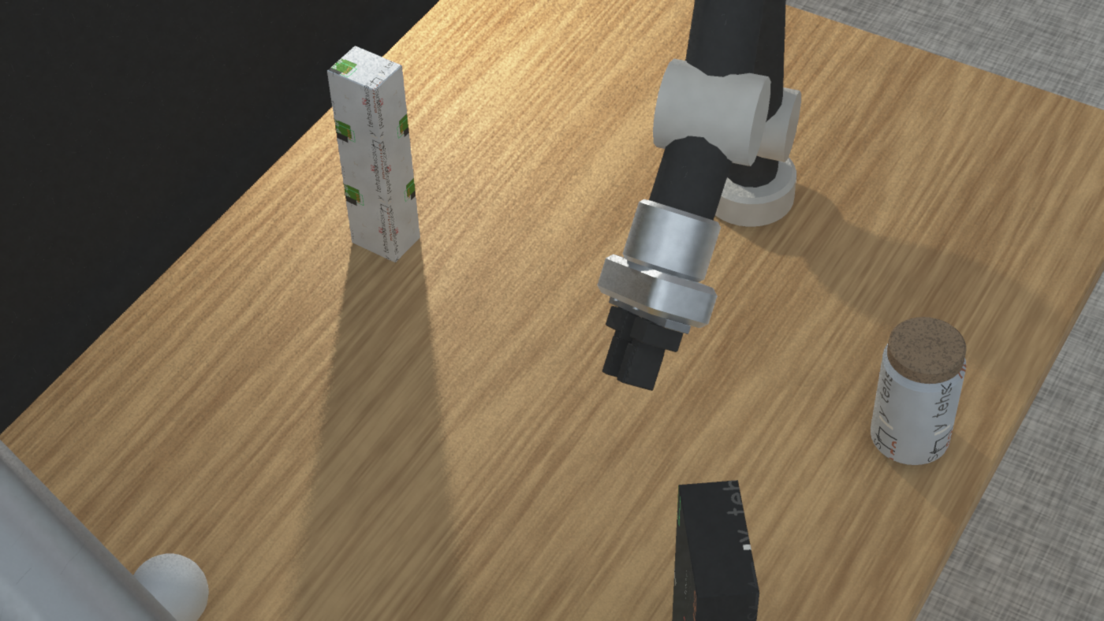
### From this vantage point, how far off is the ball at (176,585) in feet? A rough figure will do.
Maybe 4 feet.

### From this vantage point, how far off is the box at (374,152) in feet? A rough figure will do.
Maybe 5 feet.

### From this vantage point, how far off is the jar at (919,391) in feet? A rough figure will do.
Maybe 4 feet.

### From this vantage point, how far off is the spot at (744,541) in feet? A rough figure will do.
Maybe 4 feet.

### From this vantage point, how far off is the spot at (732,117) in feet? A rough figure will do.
Maybe 4 feet.

